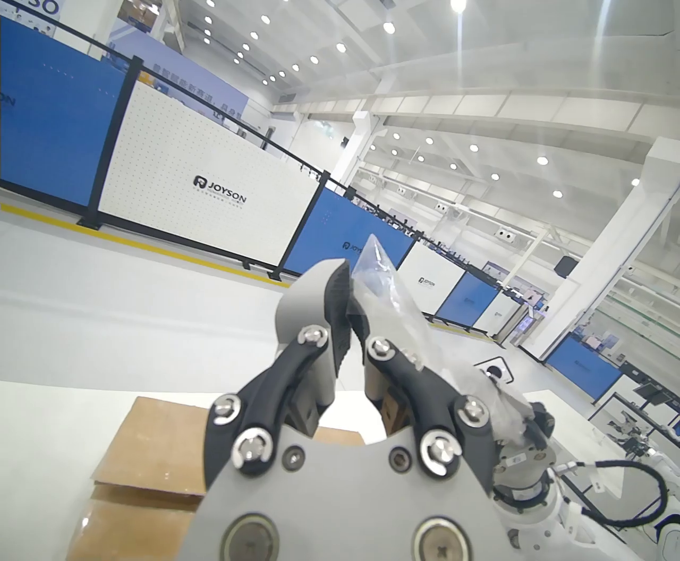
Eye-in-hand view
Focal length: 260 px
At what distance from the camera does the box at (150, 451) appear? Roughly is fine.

0.2 metres.

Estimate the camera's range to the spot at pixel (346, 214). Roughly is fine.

2.6 metres.

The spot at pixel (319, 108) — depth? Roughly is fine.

8.3 metres.

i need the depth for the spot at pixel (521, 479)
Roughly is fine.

0.2 metres.

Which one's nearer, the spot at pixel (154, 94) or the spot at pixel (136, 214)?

The spot at pixel (154, 94).

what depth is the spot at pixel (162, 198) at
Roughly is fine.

1.8 metres.

